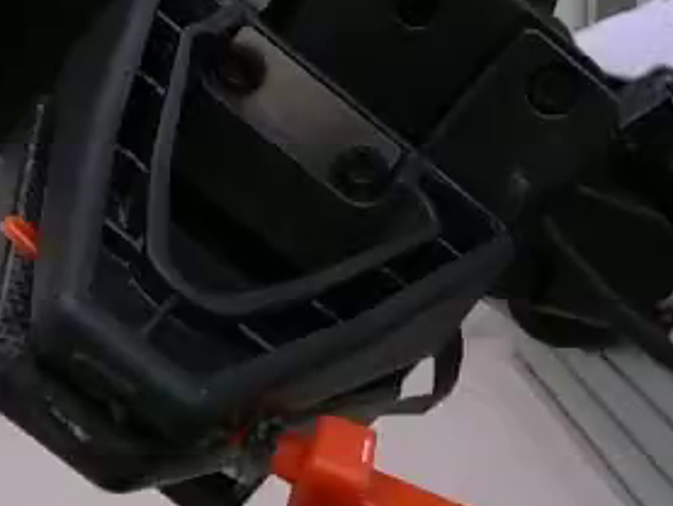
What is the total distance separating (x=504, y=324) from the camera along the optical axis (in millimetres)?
995

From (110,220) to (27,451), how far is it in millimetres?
839

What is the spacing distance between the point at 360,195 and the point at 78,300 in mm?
56

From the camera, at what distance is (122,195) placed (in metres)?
0.094

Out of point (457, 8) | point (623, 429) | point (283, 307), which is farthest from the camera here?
point (623, 429)

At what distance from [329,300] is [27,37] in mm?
89

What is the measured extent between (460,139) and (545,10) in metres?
0.113

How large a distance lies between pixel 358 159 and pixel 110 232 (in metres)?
0.050

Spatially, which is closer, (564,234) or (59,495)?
(564,234)

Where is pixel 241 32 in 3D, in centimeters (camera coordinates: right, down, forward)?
(-1.3, -3.0, 12.7)

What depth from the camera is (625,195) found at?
249mm

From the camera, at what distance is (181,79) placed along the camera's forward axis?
4.29 inches

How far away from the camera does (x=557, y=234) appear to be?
0.754 feet

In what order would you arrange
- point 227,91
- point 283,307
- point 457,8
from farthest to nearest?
point 457,8 → point 227,91 → point 283,307

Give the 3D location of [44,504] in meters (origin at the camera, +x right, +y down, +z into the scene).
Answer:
(-0.244, 0.210, 0.791)

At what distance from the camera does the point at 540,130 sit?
13.9 centimetres

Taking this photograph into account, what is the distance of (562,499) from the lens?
756mm

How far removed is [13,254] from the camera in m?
0.101

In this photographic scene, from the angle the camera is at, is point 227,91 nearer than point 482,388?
Yes

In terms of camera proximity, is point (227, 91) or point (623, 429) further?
point (623, 429)

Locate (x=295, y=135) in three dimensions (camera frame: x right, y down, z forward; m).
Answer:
(-0.006, -0.016, 0.131)

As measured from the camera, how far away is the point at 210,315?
0.303ft
